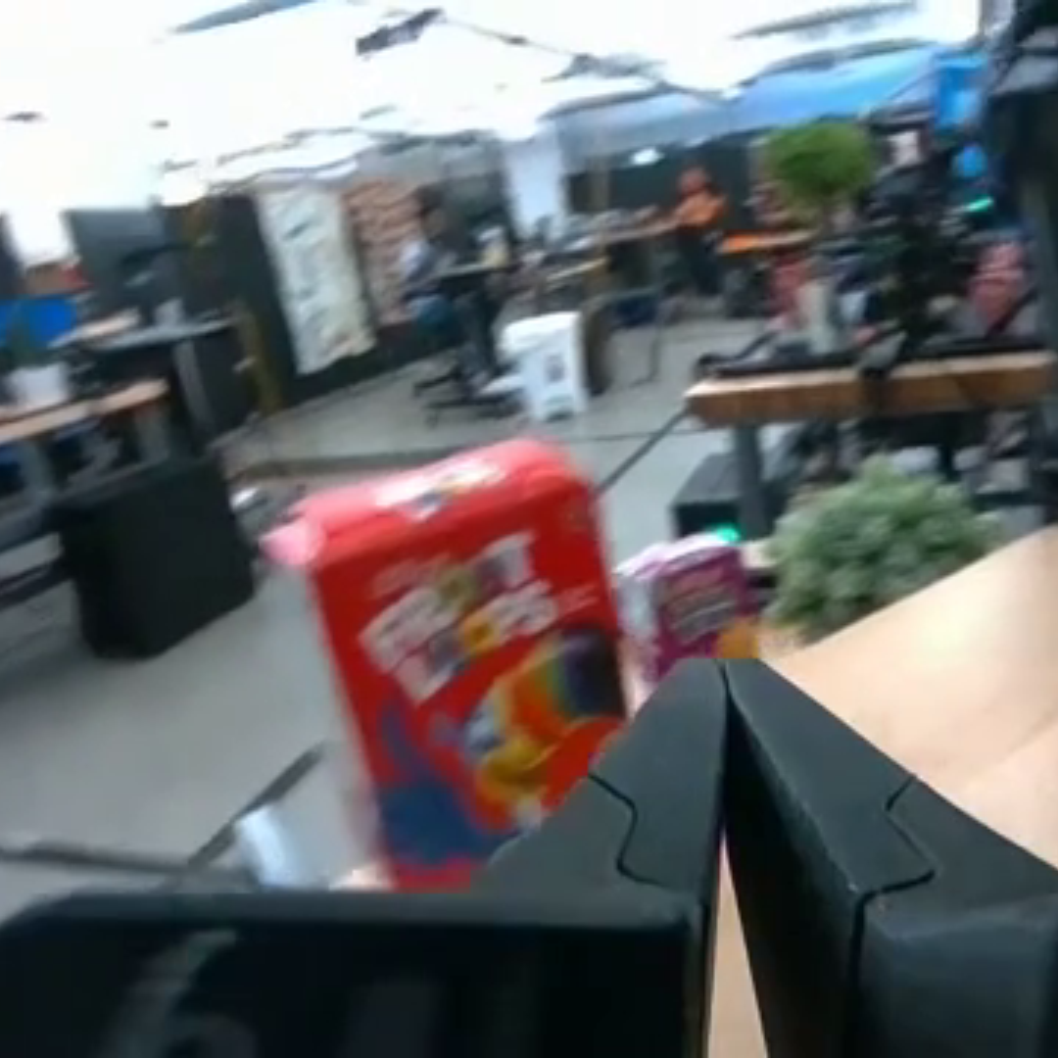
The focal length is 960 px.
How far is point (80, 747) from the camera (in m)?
2.565
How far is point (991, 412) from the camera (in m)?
1.713
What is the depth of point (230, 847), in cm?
204.7
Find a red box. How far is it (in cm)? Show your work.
Pixel: (448, 553)
Edges: (343, 707), (612, 611)
Size in the image = sqrt((612 - 343)^2 + (707 - 611)^2) = 286 px
Physical size: about 7.0 cm
Depth = focal length * physical size / size in the image = 960 * 7.0 / 286 = 23.5 cm
